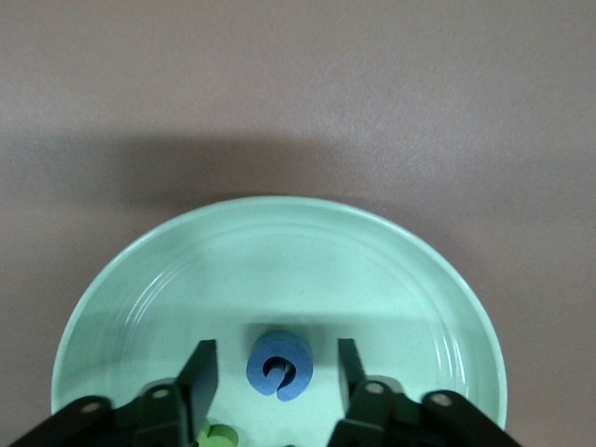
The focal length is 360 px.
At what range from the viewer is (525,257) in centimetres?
17.1

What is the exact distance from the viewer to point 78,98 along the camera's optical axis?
0.155m

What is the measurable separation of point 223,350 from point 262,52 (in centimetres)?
13.8

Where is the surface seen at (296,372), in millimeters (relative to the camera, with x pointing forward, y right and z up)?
(166, -2, -68)

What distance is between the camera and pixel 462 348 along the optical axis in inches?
6.55

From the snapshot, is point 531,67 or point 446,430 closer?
point 446,430

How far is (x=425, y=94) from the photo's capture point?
157mm

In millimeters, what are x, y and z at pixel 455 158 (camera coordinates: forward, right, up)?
(162, 70, 30)

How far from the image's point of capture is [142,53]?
0.500 feet

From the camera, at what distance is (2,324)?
0.173 meters

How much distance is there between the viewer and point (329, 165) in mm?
162

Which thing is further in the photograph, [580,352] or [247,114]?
[580,352]

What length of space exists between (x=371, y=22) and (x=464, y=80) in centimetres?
4.7

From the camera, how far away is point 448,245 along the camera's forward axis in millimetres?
169

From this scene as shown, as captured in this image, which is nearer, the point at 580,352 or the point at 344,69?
the point at 344,69

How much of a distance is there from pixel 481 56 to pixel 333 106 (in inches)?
2.65

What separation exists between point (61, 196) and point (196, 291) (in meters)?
0.074
